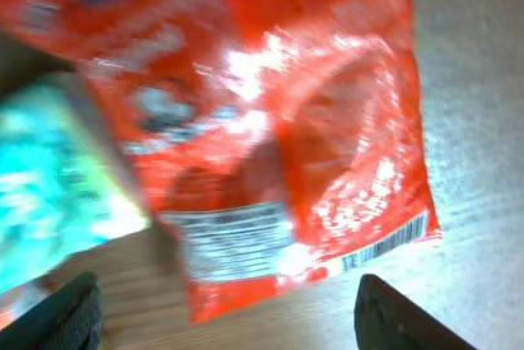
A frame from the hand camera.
> To avoid crossing, the arm entering from the image's left edge should take which object, the orange pack or the barcode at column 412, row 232?
the orange pack
> Moving a pointer rightward across the image, is the barcode reached after the orange pack?
yes
> Suppose a leash fixed at the camera lets a toy go as far as the barcode at most. Could the toy get to the orange pack?
yes
> Does a band rising from the image's bottom edge touch the barcode before it touches the orange pack?
yes
